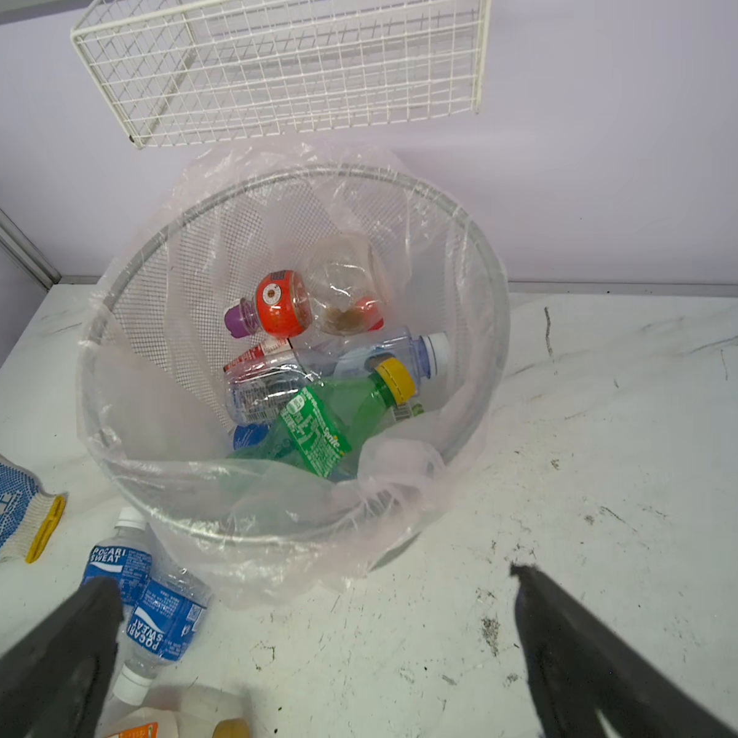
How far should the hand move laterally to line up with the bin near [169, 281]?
10.7 centimeters left
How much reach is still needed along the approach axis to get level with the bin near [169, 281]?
approx. 25.5 centimeters
